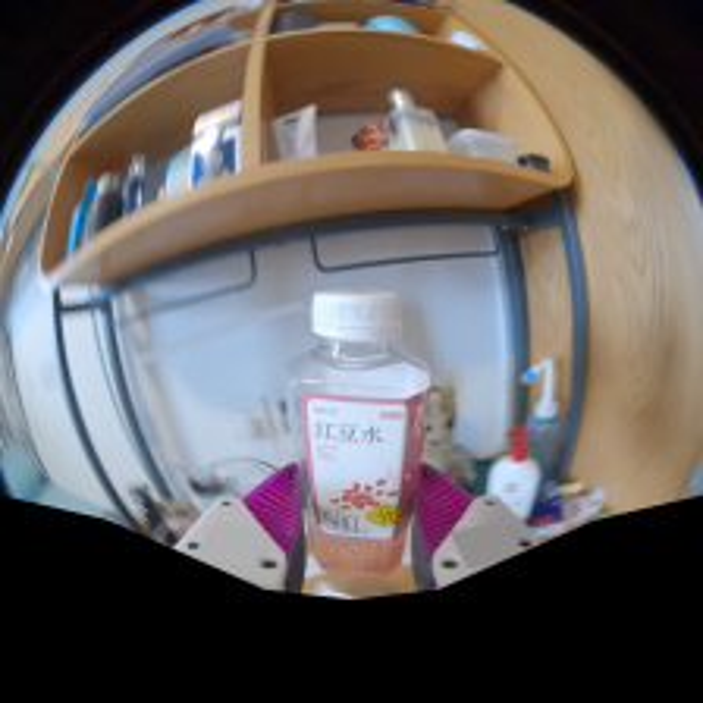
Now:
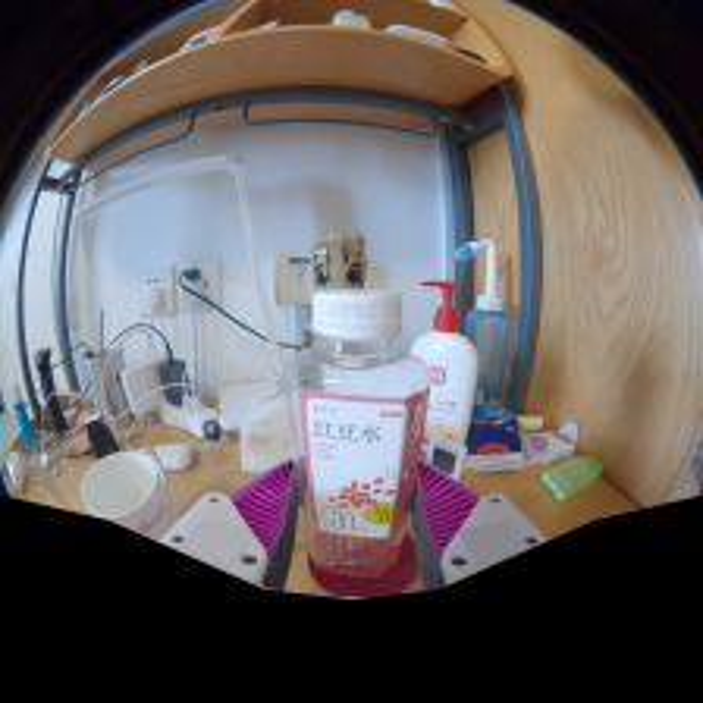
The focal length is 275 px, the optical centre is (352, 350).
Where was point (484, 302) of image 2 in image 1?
[542, 409]
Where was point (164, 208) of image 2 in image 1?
[238, 340]
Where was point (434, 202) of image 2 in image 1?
[493, 300]
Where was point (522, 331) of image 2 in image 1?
[569, 426]
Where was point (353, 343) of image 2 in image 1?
moved
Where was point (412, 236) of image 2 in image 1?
[477, 340]
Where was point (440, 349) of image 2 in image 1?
[513, 471]
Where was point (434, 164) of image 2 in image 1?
[489, 258]
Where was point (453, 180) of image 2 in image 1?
[509, 277]
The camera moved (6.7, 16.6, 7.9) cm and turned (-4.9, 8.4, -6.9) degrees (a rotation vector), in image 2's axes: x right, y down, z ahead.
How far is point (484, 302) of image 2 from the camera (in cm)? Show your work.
Match in image 1: (542, 409)
Lens distortion: too large to triangulate
Depth ≈ 33.7 cm
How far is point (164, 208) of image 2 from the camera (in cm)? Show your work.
Match in image 1: (238, 340)
Lens distortion: too large to triangulate
Depth ≈ 34.8 cm
